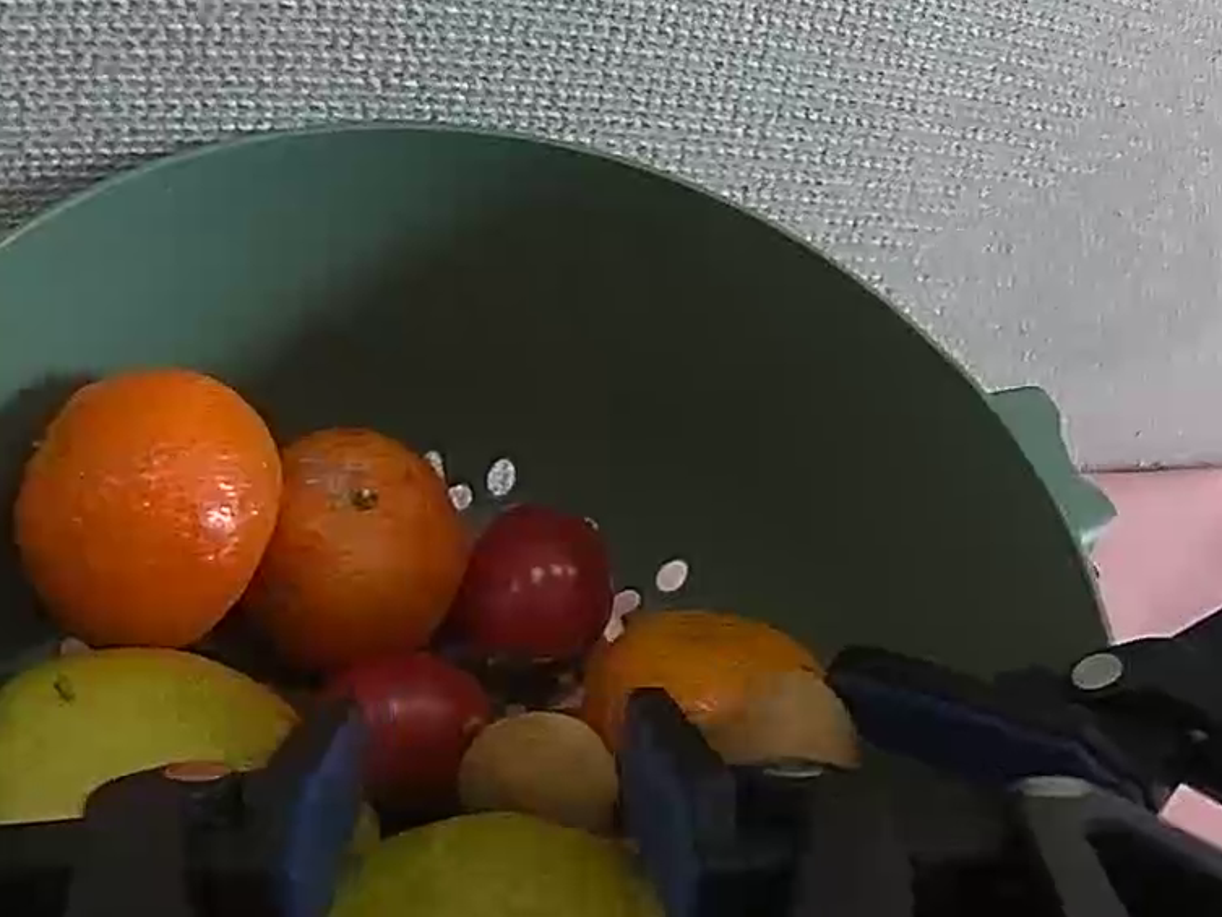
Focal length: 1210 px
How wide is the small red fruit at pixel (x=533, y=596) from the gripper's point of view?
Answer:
Somewhere near 1.1 in.
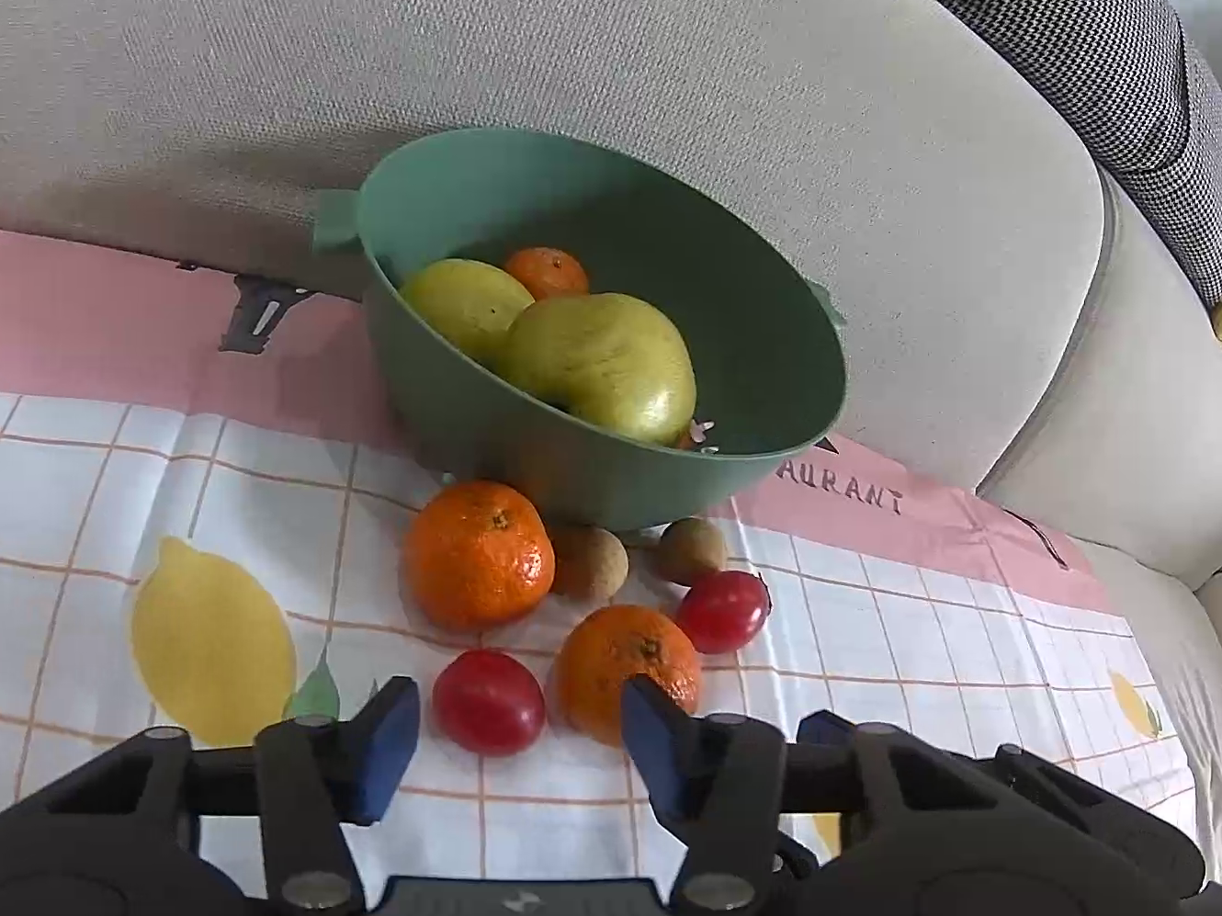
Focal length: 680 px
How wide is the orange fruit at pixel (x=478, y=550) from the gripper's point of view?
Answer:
Somewhere near 1.7 in.
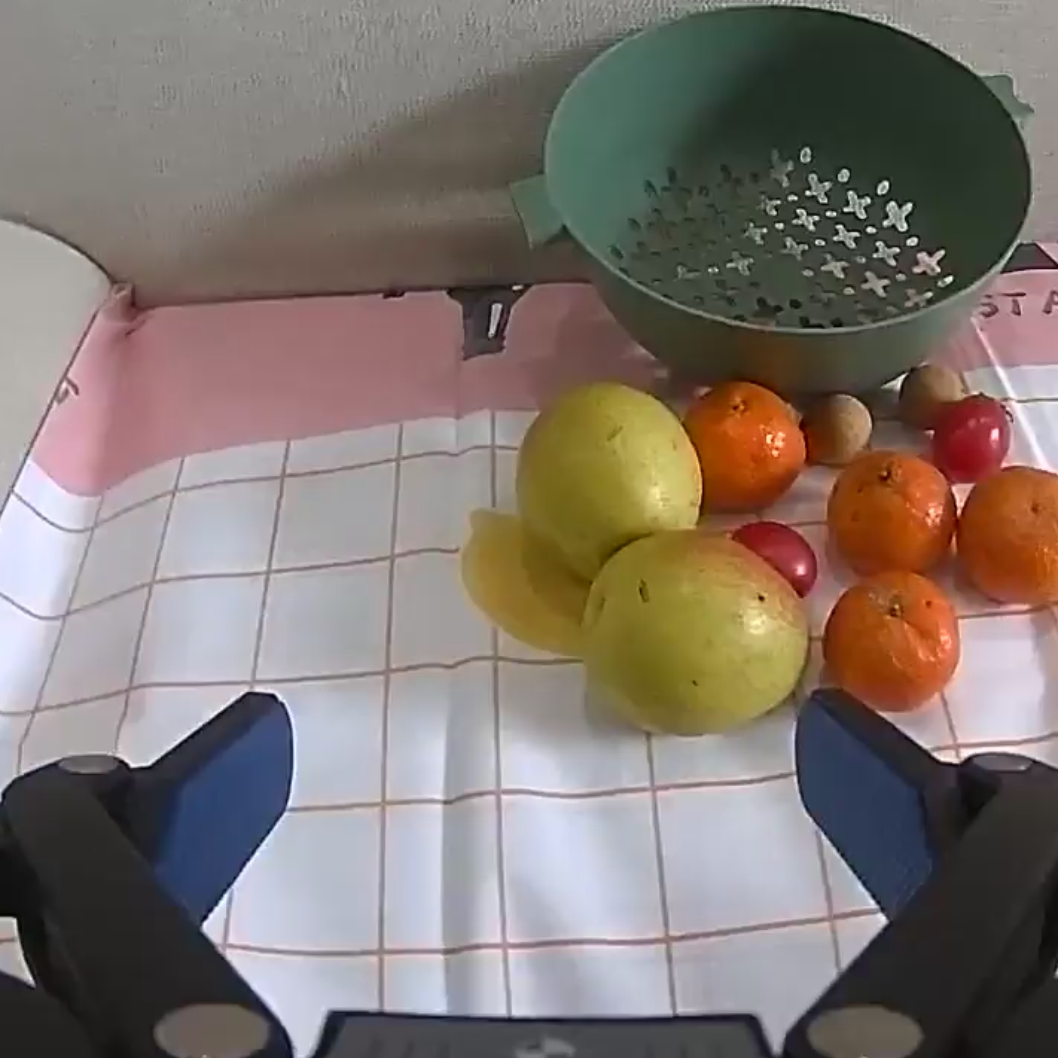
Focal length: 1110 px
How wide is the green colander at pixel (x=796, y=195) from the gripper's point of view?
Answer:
Somewhere near 7.8 in.
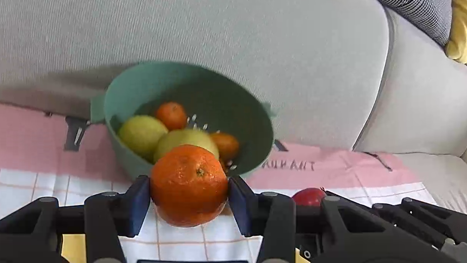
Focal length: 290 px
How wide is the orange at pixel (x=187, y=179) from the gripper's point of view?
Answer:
Somewhere near 1.5 in.
